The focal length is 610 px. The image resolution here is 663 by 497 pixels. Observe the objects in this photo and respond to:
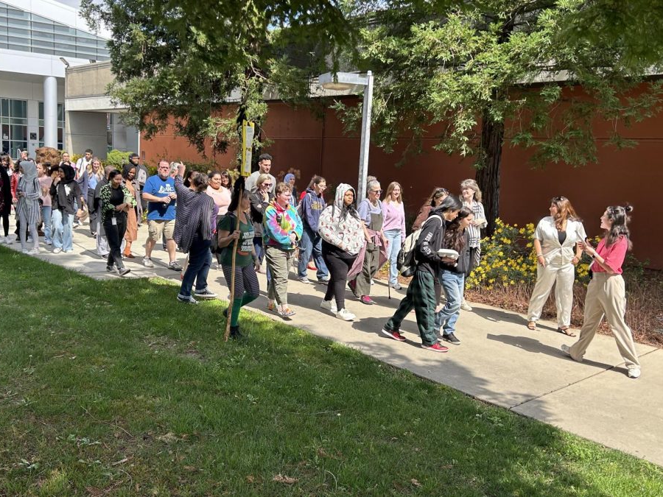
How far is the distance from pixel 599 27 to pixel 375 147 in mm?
12294

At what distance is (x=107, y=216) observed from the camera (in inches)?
371

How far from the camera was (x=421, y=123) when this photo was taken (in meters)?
12.0

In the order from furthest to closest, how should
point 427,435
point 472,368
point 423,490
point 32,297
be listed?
point 32,297
point 472,368
point 427,435
point 423,490

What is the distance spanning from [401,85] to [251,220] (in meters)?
4.73

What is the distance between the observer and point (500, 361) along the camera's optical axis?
6.64m

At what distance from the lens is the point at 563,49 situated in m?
8.92

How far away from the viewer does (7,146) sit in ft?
140

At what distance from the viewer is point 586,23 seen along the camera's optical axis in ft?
16.0

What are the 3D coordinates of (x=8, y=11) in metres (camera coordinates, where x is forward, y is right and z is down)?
(40.67, -22.06, -16.20)

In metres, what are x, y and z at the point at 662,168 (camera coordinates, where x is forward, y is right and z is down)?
(12.08, 6.39, -1.54)

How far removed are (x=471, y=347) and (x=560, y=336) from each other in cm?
148

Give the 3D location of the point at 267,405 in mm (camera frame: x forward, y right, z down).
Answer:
(4872, -519, 1259)

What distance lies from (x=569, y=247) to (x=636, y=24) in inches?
140

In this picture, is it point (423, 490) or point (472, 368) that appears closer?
point (423, 490)

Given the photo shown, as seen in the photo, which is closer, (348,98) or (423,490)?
(423,490)

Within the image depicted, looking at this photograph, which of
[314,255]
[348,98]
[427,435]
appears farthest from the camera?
[348,98]

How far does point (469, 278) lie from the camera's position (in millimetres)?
9970

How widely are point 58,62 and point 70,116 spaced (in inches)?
317

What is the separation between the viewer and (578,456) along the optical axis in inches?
176

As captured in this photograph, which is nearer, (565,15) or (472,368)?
(472,368)

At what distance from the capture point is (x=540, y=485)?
4.01 m

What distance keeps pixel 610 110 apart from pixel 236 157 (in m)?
9.81
